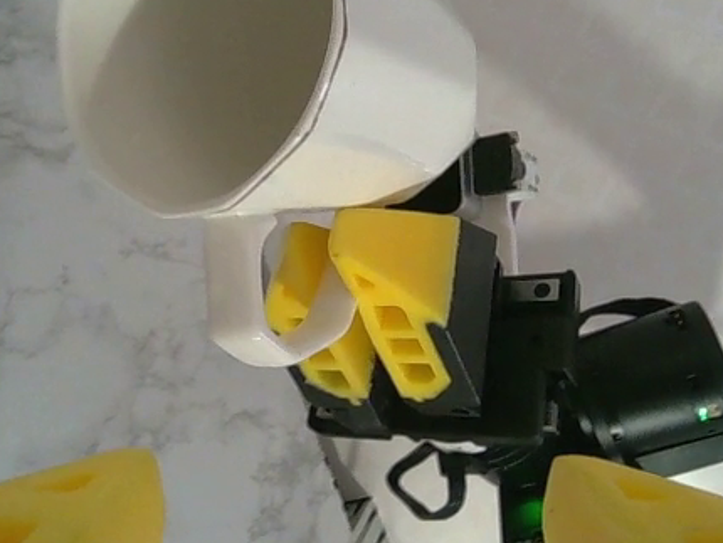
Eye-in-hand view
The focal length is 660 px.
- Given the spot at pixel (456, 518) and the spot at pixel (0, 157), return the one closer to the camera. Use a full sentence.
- Between the spot at pixel (456, 518) and the spot at pixel (0, 157), the one that comes first in depth is the spot at pixel (0, 157).
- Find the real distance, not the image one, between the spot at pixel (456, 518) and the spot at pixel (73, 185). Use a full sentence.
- The actual distance between the spot at pixel (456, 518) and the spot at pixel (73, 185) is close to 56.8cm.
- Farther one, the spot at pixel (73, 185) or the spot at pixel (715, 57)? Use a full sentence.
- Out of the spot at pixel (73, 185) and the spot at pixel (715, 57), the one further from the camera is the spot at pixel (715, 57).
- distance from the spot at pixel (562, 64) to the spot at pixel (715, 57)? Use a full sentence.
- The Euclidean distance from the spot at pixel (562, 64) to the spot at pixel (715, 57) measures 14.0cm.
